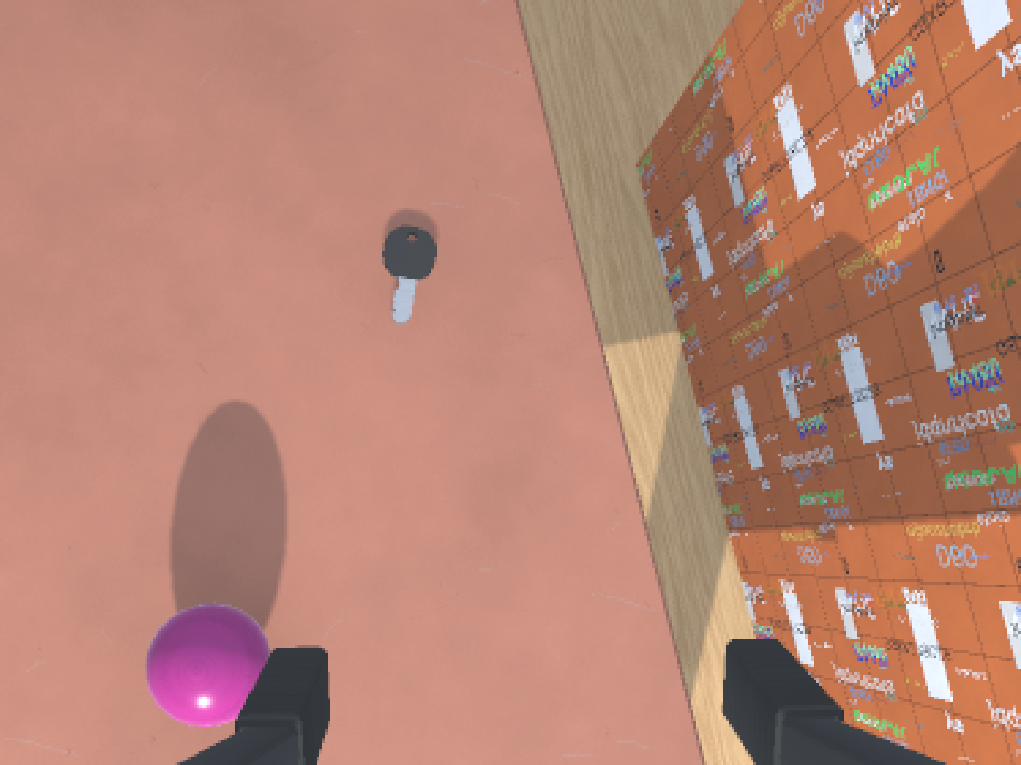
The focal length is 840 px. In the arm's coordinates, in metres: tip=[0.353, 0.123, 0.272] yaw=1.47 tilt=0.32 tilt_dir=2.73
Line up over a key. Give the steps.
Key: pixel (408, 266)
Going straight down, the gripper lands at: (442, 608)
Offset right in the image: about -0.013 m
Offset up in the image: about 0.136 m
Image right, in the arm's axes = (cos(yaw), sin(yaw)) = (cos(1.47), sin(1.47)) = (0.101, 0.995)
Image up, in the arm's axes = (-sin(yaw), cos(yaw)) = (-0.995, 0.101)
Move = offset right * image right + offset up * image up = -0.013 * (0.101, 0.995) + 0.136 * (-0.995, 0.101) = (-0.137, 0.001) m
Target = tip + move = (0.353, 0.123) + (-0.137, 0.001) = (0.216, 0.124) m
Distance to move = sqrt((-0.137)^2 + 0.001^2) = 0.137 m
Lined up to begin with (within 0.02 m)? 0.137 >= 0.02, so no
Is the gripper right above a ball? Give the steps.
Ball: pixel (206, 662)
Going straight down, the gripper lands at: (442, 608)
Offset right in the image: about -0.082 m
Offset up in the image: about -0.013 m
Image right, in the arm's axes = (cos(yaw), sin(yaw)) = (cos(1.47), sin(1.47)) = (0.101, 0.995)
Image up, in the arm's axes = (-sin(yaw), cos(yaw)) = (-0.995, 0.101)
Move = offset right * image right + offset up * image up = -0.082 * (0.101, 0.995) + (-0.013) * (-0.995, 0.101) = (0.005, -0.083) m
Target = tip + move = (0.353, 0.123) + (0.005, -0.083) = (0.358, 0.040) m
Distance to move = sqrt(0.005^2 + (-0.083)^2) = 0.083 m
Lined up (within 0.02 m)? 0.083 >= 0.02, so no
